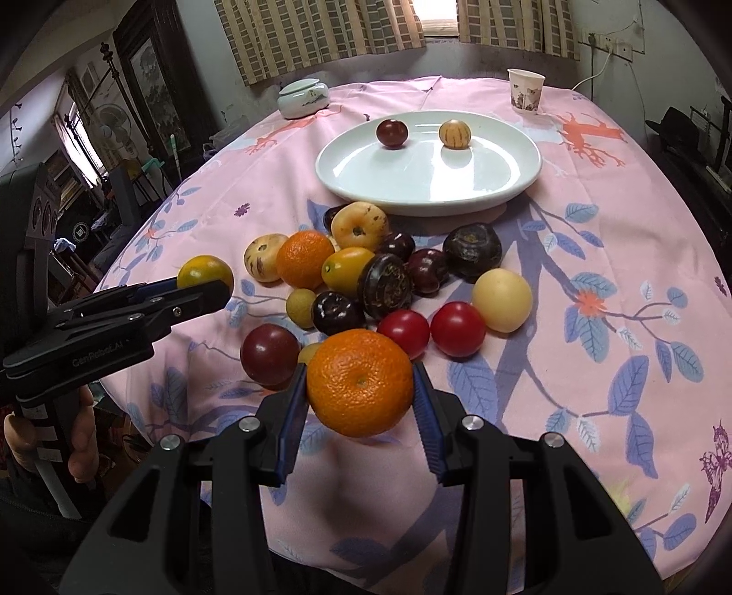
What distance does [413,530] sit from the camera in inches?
3.52

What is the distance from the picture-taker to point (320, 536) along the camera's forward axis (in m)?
0.096

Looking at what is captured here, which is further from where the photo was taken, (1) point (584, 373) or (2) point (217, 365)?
(2) point (217, 365)

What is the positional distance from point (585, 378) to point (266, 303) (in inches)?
9.46

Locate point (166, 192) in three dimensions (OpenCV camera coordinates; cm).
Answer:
(-149.1, -81.2, 164.5)

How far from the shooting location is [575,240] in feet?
0.626

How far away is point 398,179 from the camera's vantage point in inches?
11.24

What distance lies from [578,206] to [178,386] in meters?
0.384

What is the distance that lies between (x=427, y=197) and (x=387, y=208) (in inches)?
2.31

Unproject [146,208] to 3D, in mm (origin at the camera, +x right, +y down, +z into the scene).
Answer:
(-2355, -986, 2286)

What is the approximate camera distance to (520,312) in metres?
0.146

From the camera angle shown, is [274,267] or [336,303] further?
[274,267]

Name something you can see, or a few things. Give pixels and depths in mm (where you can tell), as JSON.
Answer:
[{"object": "white oval plate", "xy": [503, 183]}, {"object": "lidded ceramic jar", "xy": [303, 97], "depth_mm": 539}, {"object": "paper cup", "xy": [526, 90], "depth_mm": 329}, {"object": "small striped melon", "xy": [454, 134], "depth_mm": 287}, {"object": "dark plum", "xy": [391, 133], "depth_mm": 312}]

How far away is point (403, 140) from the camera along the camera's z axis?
1.051 ft

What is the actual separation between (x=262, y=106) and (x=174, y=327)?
154.5 centimetres

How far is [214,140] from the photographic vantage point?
0.954m

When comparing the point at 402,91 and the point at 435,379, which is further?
the point at 402,91

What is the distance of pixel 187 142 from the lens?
1.282 m
